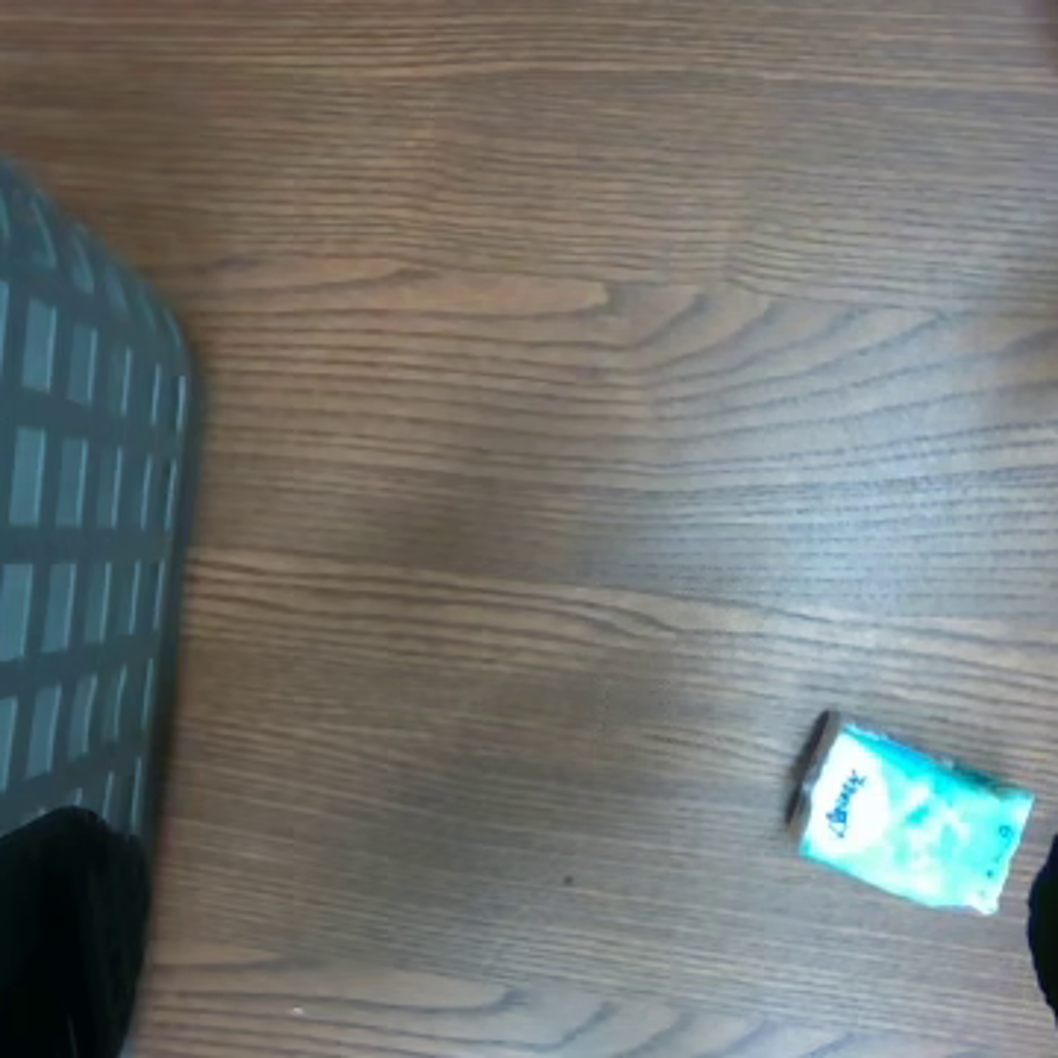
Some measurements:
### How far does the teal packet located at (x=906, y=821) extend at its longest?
about 8 centimeters

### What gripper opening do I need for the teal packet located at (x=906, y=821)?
about 5 centimeters

